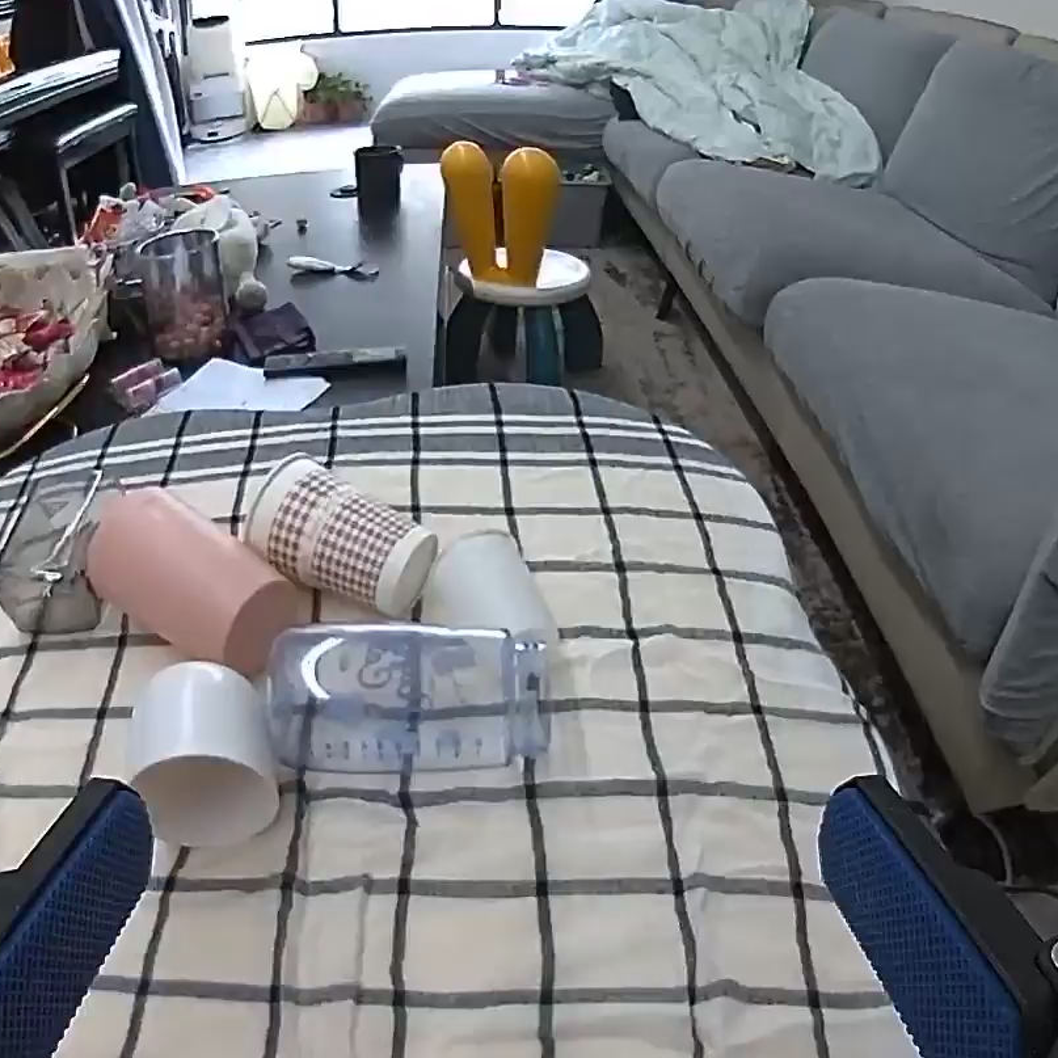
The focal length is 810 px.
**In three-dimensional space, how far apart are the gingham-patterned cup at (331, 536) and the pink cup at (163, 567)? Use inches. Number only.**
3.6

**Can u tell how long the gingham-patterned cup at (331, 536) is
Use inches. Number only.**
4.1

**Is the gingham-patterned cup at (331, 536)'s width bigger than 4 inches?**
no

